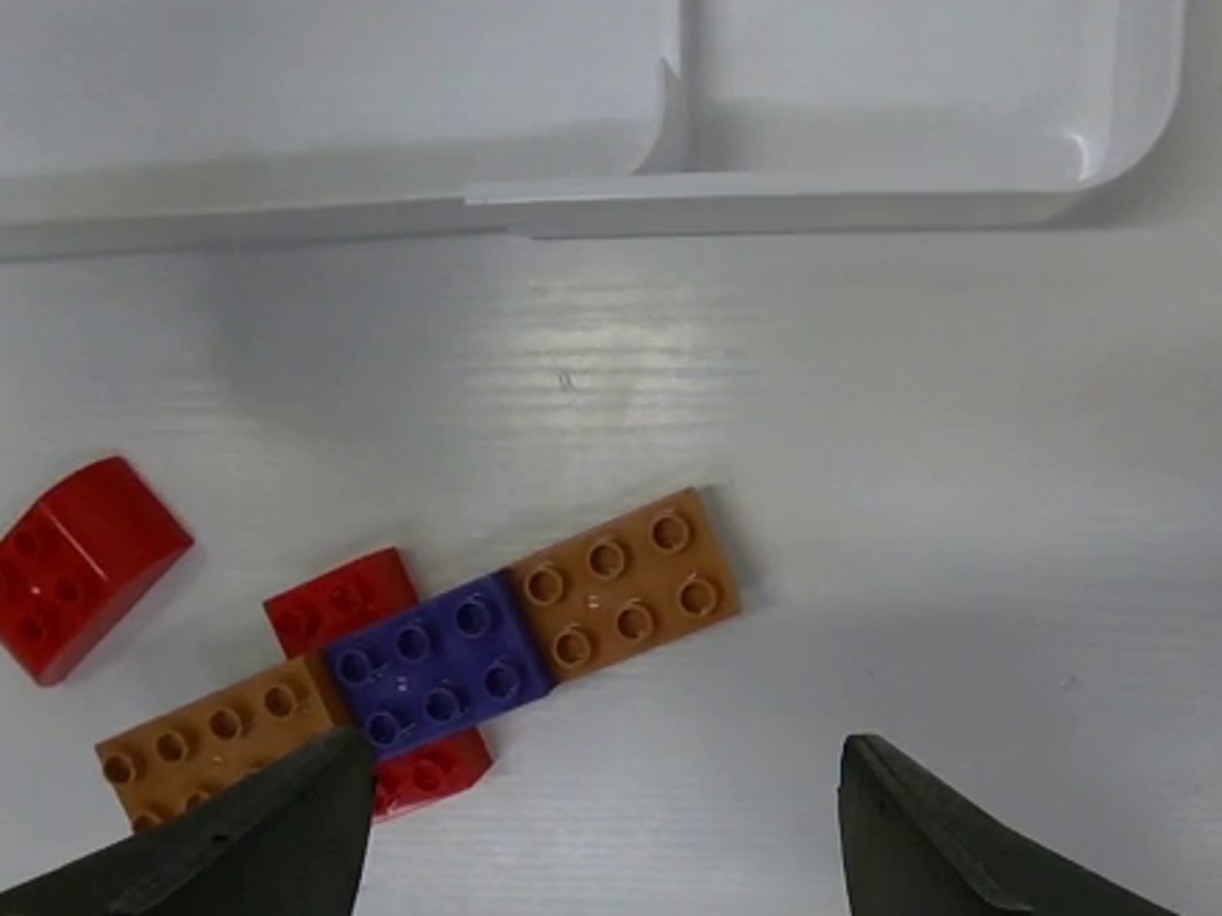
The horizontal direction the red square plastic brick at [82, 555] must move in the image to reach the orange-brown brick at [638, 583] is right.
Left/right direction to push the red square plastic brick at [82, 555] to the blue-purple brick at [455, 661]: right.
